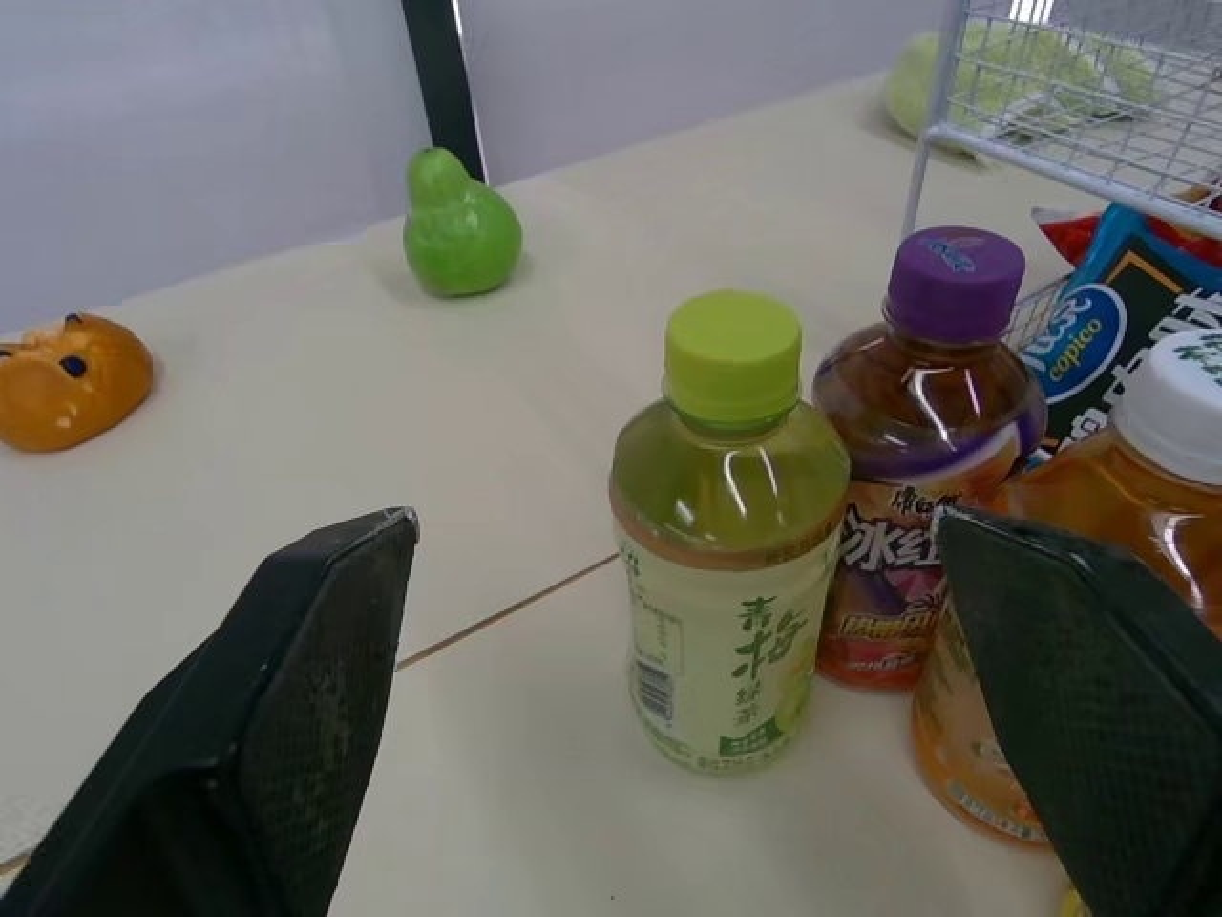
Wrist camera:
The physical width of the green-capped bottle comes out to 5.6 centimetres.
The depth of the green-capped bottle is 17.1 centimetres.
